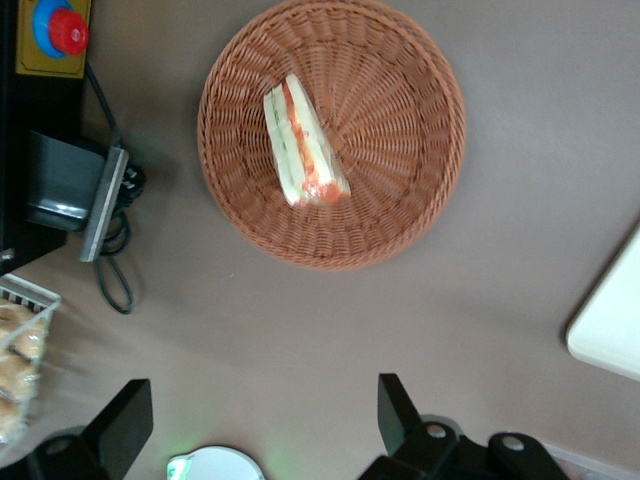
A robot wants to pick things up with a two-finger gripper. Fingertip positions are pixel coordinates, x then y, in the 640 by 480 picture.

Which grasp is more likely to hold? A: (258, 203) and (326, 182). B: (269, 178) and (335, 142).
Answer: B

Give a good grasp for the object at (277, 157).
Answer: [[263, 162], [326, 127]]

